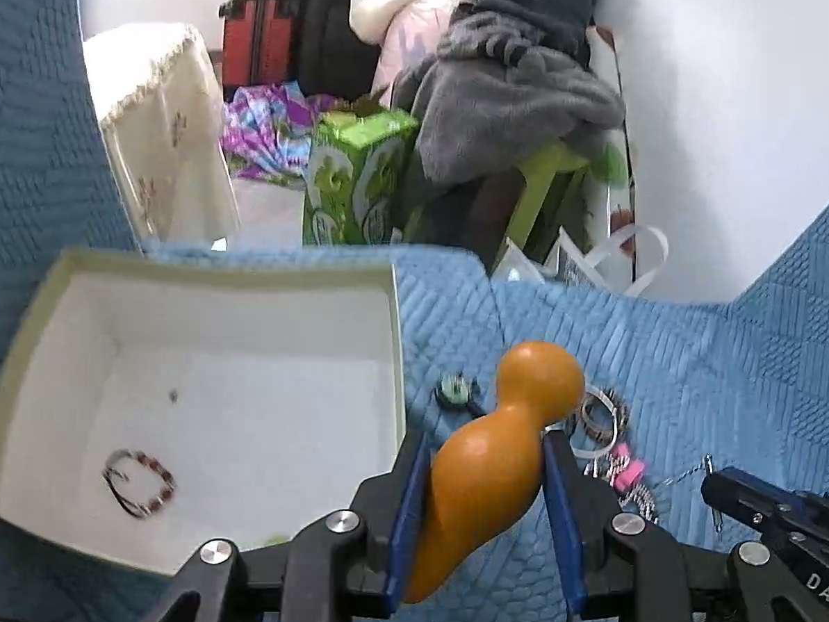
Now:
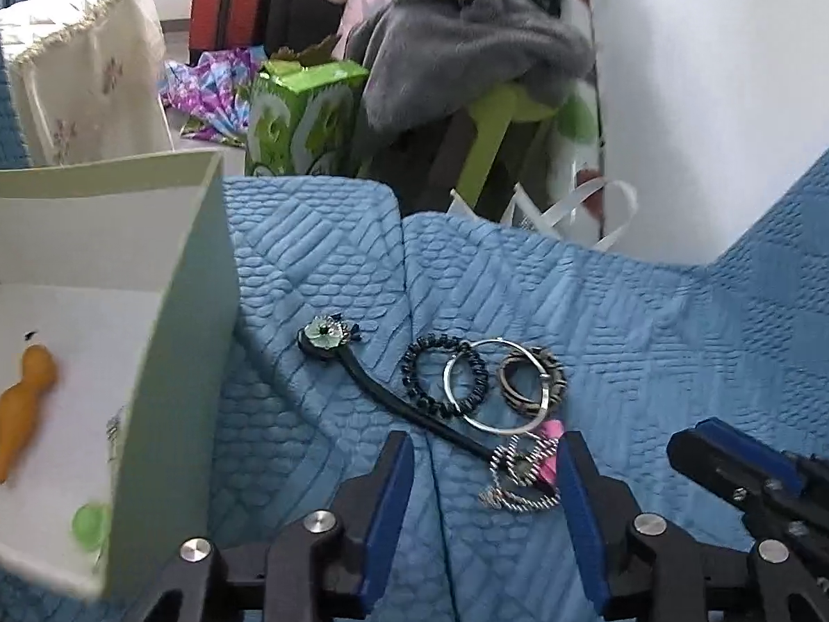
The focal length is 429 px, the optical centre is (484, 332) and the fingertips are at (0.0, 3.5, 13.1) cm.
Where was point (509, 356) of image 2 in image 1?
[587, 397]
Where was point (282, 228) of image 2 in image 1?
[397, 298]
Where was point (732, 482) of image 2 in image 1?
[751, 509]
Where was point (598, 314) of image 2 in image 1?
[646, 355]
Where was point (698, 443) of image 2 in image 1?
[725, 481]
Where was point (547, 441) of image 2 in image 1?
[617, 460]
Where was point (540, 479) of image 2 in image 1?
[615, 489]
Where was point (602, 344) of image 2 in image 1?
[650, 380]
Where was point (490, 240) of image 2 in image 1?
[562, 302]
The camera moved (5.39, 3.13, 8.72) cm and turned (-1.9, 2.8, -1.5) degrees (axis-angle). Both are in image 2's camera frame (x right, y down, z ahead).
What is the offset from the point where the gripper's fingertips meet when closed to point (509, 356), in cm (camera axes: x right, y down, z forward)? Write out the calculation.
Match in image 1: (587, 397)
Lens distortion: too large to triangulate
Estimated depth ≈ 27.6 cm
Right of the camera = (x − centre x) × depth ÷ focal length = (509 − 484) × 27.6 ÷ 429 = 1.6 cm
Down from the camera = (y − centre y) × depth ÷ focal length = (356 − 332) × 27.6 ÷ 429 = 1.5 cm
Offset = (right, down, depth) − fingertips = (1.6, 1.5, 27.6) − (0.0, 3.5, 13.1) = (1.6, -2.0, 14.5) cm
If I closed now, would that point be between the fingertips? no
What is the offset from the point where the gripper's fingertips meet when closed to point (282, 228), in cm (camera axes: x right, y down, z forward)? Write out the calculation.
Match in image 1: (397, 298)
Lens distortion: too large to triangulate
Estimated depth ≈ 28.3 cm
Right of the camera ≈ -14.8 cm
Down from the camera ≈ -7.6 cm
Offset = (right, down, depth) − fingertips = (-14.8, -7.6, 28.3) − (0.0, 3.5, 13.1) = (-14.8, -11.1, 15.2) cm
If I closed now, would that point be between the fingertips? no
